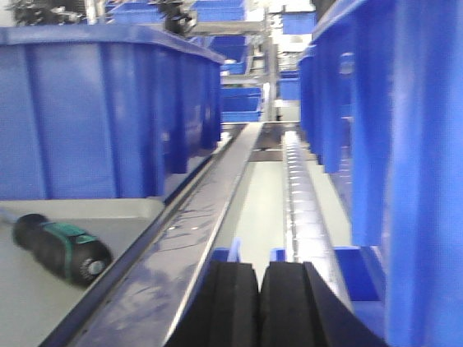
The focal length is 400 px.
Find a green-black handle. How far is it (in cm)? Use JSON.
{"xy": [60, 247], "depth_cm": 23.3}
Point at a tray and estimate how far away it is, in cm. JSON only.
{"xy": [49, 312], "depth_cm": 21.2}
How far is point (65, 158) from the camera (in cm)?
36.9
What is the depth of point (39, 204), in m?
0.370
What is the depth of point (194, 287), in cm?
23.0
